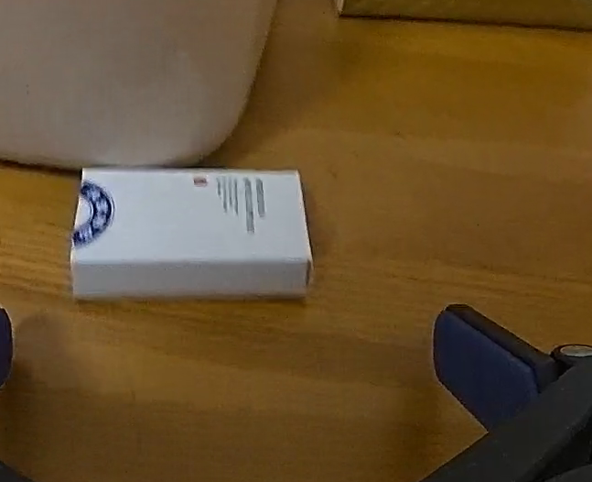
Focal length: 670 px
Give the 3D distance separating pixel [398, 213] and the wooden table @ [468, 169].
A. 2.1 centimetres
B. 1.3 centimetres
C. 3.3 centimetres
C
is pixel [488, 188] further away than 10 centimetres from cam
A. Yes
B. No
A
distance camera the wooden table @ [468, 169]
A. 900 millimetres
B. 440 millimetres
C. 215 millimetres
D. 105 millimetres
C
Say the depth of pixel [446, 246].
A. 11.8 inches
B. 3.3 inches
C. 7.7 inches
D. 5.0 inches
C
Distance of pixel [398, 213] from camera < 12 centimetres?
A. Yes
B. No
B
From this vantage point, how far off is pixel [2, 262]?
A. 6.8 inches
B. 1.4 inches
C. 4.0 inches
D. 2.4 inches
A
